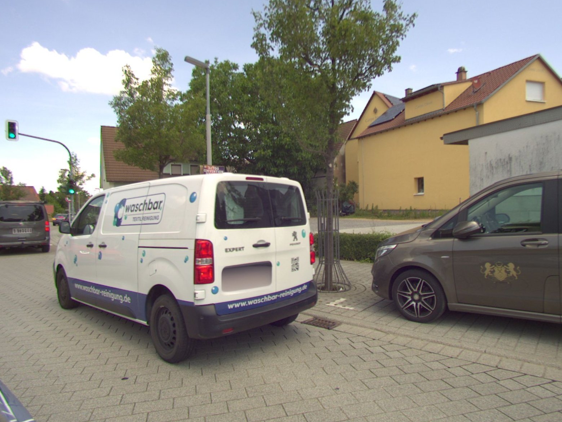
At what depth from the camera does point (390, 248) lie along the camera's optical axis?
200 inches

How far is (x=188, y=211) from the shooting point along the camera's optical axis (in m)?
3.46

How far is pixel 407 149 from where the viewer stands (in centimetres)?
2638

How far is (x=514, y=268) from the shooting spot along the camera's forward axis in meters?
3.98

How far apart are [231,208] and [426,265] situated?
2832 millimetres

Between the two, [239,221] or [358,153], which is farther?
[358,153]

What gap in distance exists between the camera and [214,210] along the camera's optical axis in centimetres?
321

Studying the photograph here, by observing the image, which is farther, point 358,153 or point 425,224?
point 358,153

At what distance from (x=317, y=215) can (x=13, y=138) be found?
22.1 m

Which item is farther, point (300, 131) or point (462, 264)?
point (300, 131)

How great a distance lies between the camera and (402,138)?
26769mm

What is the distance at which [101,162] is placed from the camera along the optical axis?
126ft

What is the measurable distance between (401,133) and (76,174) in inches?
906

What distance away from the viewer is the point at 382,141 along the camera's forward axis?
28774 millimetres

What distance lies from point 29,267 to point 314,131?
9290mm

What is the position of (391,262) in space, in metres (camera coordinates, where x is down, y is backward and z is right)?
(0.70, -4.99, 1.54)

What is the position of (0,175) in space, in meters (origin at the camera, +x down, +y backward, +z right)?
(-4.80, -50.02, -38.72)

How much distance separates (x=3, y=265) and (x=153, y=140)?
20.6ft

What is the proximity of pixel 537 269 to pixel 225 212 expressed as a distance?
3344 mm

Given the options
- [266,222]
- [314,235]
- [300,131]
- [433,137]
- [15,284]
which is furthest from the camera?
[433,137]

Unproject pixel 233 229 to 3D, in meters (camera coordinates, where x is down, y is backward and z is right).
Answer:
(0.15, -2.99, -0.39)

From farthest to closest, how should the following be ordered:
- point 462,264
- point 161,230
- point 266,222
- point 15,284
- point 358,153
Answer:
point 358,153, point 15,284, point 462,264, point 161,230, point 266,222

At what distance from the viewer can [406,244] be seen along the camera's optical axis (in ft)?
15.9
